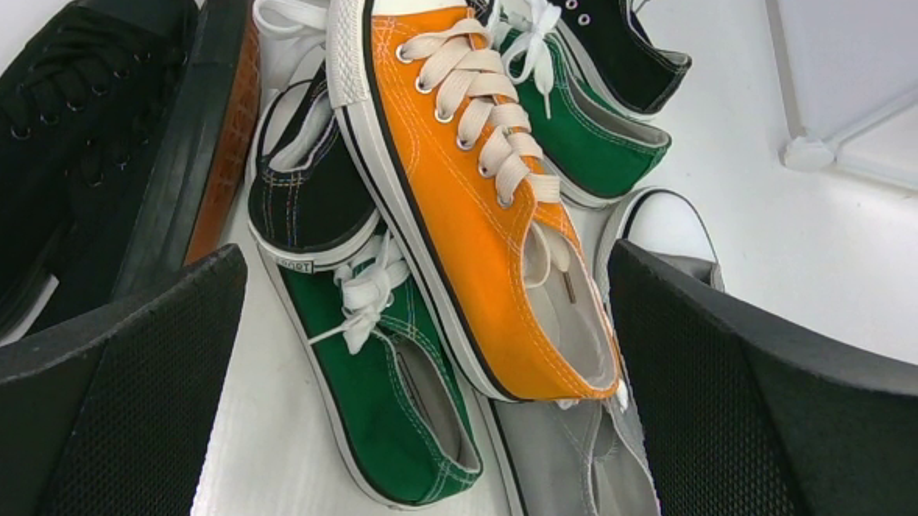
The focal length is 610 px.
(1) In the camera view, which horizontal direction from the gripper is the black shoe at pixel <16, 164> in?
Solution: left
(2) Should the gripper move to the right or to the left in order to line up with the green shoe at pixel <362, 320>?
Solution: left
(3) Is the direct distance between the orange shoe at pixel <435, 125> and the gripper's fingertips at most 29 cm? Answer yes or no.
Solution: yes
(4) The black shoe at pixel <16, 164> remains still. In the picture, must the green shoe at pixel <362, 320> travel down or up to get to it?
Solution: up
